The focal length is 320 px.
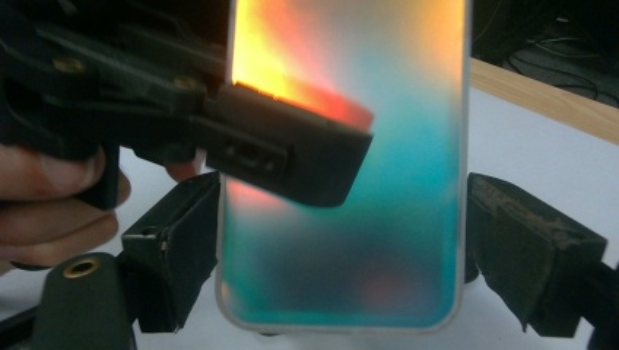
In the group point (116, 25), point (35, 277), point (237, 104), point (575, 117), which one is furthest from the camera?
point (575, 117)

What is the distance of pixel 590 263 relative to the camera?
0.246 feet

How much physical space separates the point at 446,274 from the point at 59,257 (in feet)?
0.44

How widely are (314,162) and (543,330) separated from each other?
0.07m

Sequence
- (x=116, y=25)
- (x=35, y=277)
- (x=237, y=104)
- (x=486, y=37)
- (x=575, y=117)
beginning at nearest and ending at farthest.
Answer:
(x=237, y=104)
(x=116, y=25)
(x=35, y=277)
(x=575, y=117)
(x=486, y=37)

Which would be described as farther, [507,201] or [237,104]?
[507,201]

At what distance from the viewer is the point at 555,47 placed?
1.58 meters

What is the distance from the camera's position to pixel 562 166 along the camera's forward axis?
286mm

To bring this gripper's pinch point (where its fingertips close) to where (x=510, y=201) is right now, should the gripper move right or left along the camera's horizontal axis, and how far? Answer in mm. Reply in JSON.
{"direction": "right", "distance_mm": 49}

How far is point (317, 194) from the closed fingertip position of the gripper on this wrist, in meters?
0.04

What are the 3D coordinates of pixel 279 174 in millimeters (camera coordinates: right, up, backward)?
(-6, 0, -69)

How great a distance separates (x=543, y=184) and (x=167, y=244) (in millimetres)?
310

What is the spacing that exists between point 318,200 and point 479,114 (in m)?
0.34

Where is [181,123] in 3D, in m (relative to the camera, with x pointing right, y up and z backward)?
(-0.026, 0.011, -0.066)

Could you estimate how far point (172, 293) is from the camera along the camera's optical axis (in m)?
0.08

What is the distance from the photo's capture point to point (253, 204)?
0.314 feet

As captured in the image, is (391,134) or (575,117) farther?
(575,117)

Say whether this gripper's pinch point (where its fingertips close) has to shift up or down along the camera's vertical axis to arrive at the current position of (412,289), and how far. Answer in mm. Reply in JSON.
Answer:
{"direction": "down", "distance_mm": 29}

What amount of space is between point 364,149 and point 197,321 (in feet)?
0.68

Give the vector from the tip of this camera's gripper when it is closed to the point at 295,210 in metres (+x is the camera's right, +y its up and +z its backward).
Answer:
(-0.013, -0.004, 0.016)

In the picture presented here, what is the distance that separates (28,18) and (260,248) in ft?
0.27

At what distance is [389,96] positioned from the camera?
96 mm

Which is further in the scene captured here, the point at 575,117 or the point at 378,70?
the point at 575,117

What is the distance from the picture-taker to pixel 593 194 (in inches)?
10.36

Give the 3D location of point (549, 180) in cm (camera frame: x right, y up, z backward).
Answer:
(21.2, -0.5, -27.7)

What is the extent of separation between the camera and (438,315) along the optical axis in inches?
3.87

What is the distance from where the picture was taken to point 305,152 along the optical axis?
0.07 meters
